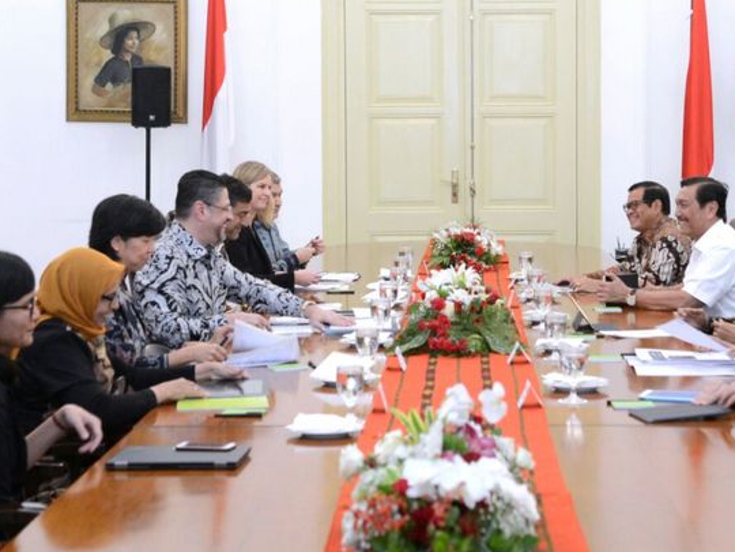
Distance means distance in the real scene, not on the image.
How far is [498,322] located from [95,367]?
145 cm

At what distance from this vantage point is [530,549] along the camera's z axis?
7.03 feet

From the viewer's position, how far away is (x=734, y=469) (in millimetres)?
3284

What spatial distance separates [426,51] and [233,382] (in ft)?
25.9

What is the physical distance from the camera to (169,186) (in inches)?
465

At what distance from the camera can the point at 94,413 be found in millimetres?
4112

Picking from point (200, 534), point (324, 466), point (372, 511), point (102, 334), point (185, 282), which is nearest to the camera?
point (372, 511)

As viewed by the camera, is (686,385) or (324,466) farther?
(686,385)

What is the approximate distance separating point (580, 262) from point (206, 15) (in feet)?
14.2

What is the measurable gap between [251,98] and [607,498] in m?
9.13

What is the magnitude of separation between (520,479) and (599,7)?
33.1 ft

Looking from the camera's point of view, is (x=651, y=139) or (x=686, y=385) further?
(x=651, y=139)

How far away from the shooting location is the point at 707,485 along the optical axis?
10.3 ft

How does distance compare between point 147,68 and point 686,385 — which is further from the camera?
point 147,68

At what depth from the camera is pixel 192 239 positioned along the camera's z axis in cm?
583

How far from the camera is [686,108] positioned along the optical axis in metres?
11.5

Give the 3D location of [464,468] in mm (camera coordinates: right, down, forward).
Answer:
(136, 268, 2095)

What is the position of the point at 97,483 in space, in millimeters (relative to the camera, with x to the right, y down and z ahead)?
(-580, 444, 3245)

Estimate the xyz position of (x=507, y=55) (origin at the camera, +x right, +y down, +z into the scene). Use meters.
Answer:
(1.12, -1.78, 12.05)

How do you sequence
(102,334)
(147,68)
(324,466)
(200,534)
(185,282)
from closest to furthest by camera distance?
(200,534) < (324,466) < (102,334) < (185,282) < (147,68)

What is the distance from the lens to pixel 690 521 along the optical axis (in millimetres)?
2860

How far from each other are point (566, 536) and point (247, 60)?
31.1 feet

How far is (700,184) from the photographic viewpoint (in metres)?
6.91
